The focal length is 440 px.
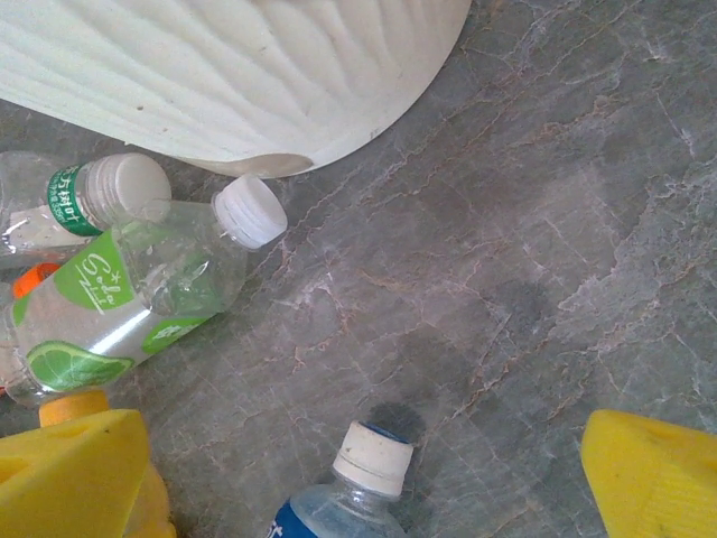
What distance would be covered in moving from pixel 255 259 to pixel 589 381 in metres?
0.172

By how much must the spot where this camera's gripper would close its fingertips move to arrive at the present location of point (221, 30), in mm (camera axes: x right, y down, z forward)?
(-37, -95, 18)

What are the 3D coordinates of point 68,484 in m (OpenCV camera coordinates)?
(-0.048, 0.036, 0.070)

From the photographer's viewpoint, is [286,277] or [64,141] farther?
[64,141]

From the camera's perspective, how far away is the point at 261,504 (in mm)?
225

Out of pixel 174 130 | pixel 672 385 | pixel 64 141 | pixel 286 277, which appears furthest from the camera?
pixel 64 141

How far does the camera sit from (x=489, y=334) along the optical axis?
0.197 metres

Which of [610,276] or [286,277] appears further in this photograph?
[286,277]

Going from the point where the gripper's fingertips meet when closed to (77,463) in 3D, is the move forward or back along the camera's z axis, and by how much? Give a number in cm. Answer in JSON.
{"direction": "back", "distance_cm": 2.1}

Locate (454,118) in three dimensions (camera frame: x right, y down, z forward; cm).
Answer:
(4.4, -7.1, 21.2)

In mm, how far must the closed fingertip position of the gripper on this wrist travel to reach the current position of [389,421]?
122

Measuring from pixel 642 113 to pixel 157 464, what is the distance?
0.303 meters

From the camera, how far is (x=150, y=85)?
0.122m

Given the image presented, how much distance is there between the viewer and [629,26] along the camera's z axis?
7.49 inches

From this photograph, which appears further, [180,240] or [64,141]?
[64,141]

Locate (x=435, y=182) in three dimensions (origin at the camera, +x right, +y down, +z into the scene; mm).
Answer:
(35, -40, 212)

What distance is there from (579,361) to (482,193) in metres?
0.085

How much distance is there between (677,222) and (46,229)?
30.5cm

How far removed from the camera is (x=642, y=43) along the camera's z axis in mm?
188

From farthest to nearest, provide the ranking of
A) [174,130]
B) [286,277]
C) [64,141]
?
[64,141]
[286,277]
[174,130]

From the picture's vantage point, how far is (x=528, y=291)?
194 mm

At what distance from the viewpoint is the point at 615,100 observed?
18.9 cm

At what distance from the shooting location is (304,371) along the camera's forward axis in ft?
0.737

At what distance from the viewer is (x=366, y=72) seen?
0.545 feet

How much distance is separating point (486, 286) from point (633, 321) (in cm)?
6.0

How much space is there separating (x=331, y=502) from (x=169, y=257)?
12.4cm

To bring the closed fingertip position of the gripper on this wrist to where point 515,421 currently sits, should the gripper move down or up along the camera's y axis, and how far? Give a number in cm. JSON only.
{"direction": "down", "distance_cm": 3.3}
